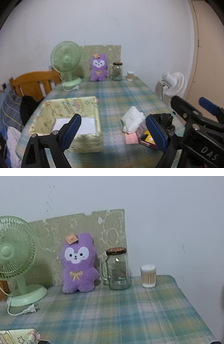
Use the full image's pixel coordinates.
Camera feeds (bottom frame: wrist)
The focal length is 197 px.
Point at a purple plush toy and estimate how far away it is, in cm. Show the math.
Pixel: (79, 263)
Edges: (61, 264), (95, 261)
Size in the image = √((95 − 61)² + (264 − 261)²) = 34 px
Physical size ≈ 12.7 cm
Depth = focal length × physical size ÷ size in the image = 197 × 12.7 ÷ 34 = 73.6 cm
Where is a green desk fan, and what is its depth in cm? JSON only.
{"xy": [7, 257], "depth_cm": 53.0}
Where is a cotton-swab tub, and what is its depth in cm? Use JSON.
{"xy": [149, 276], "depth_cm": 68.3}
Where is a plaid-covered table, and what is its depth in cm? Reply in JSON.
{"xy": [131, 318], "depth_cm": 51.8}
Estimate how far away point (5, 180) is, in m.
0.607
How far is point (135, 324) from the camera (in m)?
0.487
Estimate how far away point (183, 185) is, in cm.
67.8
